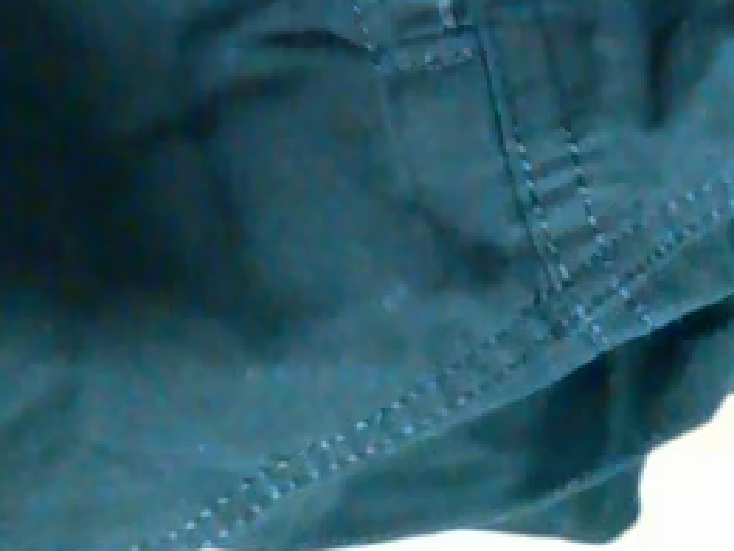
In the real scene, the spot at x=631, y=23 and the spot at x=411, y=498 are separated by 0.101 m, point to point.
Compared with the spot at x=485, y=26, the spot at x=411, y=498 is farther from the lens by 0.047 m.
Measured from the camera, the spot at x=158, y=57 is 0.131 m away.
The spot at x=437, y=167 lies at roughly 0.140 m from the camera.
